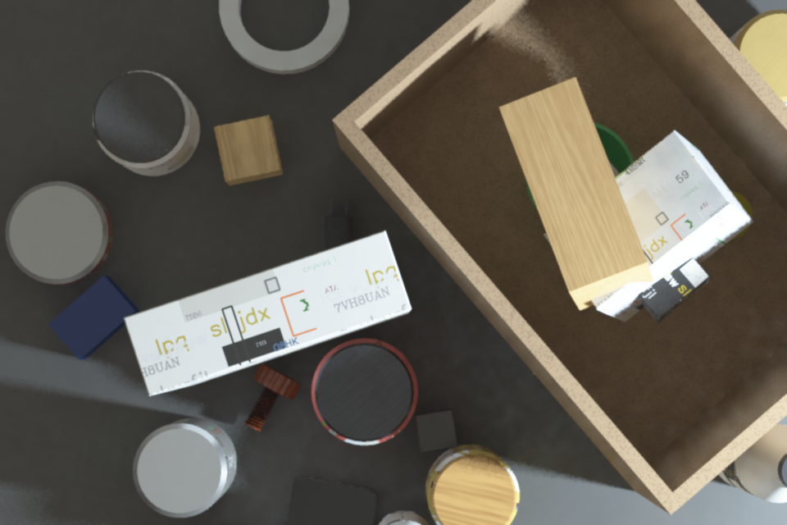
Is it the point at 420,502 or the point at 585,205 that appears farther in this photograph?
the point at 420,502

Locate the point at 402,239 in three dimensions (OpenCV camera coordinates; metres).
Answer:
(0.007, -0.020, 1.705)

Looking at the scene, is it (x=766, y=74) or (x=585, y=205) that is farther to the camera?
(x=766, y=74)

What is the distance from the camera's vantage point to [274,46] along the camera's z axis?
67.37 inches

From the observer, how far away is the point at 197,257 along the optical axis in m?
1.705

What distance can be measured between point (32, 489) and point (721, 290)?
60.1 cm

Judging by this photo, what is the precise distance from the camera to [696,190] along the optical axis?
1.524m

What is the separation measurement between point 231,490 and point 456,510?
213mm

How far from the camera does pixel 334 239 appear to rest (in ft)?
5.525

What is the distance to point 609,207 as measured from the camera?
1487mm

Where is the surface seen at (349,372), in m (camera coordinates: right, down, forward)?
(-0.035, 0.087, 1.597)

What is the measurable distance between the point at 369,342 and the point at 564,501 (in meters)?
0.228

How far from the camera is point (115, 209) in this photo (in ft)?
5.598

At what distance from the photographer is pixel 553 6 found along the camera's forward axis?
1709mm

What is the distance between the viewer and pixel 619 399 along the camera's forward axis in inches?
66.84

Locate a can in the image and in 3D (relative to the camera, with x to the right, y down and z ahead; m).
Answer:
[59, 233], at (-0.275, -0.024, 1.671)

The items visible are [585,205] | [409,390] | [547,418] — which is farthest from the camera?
[547,418]

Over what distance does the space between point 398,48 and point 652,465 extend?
1.335 ft
